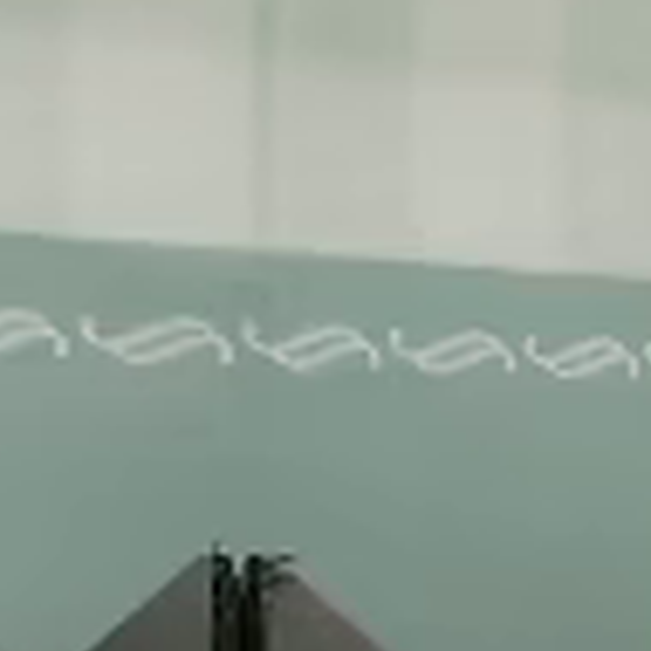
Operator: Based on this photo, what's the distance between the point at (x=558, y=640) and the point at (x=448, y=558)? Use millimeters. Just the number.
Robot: 34
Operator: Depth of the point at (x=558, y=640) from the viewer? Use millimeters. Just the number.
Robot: 363
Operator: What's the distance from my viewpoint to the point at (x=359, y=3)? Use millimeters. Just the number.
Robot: 348
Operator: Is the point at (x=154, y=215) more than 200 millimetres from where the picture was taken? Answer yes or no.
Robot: Yes.
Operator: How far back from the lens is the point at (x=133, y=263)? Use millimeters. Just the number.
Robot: 319
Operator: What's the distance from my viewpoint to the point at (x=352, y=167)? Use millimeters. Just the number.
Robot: 344
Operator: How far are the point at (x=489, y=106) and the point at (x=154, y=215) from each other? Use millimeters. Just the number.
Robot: 84
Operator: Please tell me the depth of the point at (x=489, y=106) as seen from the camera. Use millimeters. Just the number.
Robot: 362
